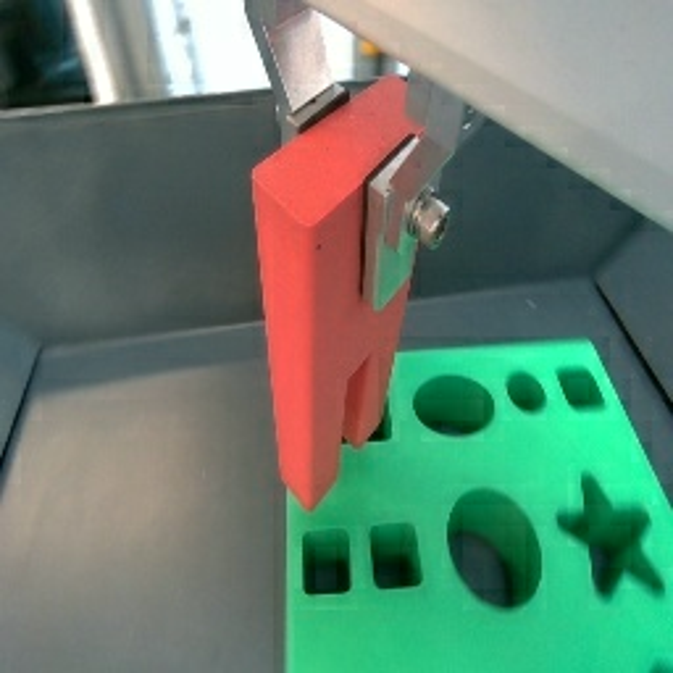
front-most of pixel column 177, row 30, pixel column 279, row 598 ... pixel column 279, row 598
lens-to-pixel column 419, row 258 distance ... 15.0 inches
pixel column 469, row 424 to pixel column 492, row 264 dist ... 5.5 inches
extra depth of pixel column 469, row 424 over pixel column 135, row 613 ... 2.1 inches
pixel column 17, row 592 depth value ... 10.5 inches
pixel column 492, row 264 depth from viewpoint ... 15.5 inches
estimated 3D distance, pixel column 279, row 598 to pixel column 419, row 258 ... 9.6 inches
